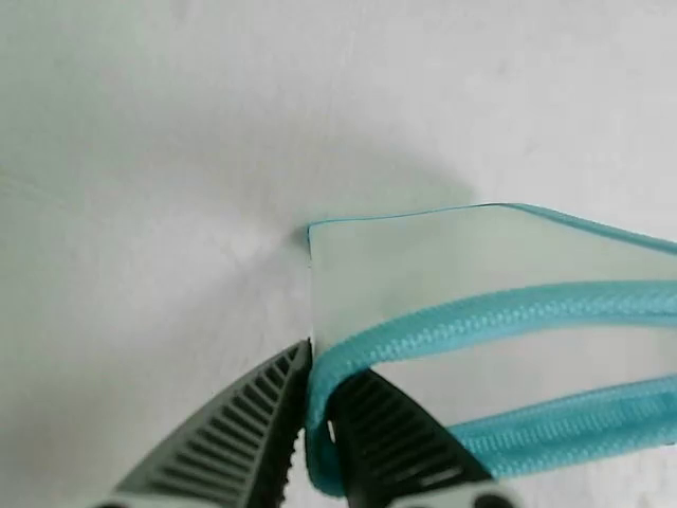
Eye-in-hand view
point (298, 261) depth ... 29.1 cm
depth of point (149, 328) ... 28.1 cm
depth at point (332, 133) ... 29.8 cm
lens-to-point (68, 464) distance ... 27.3 cm
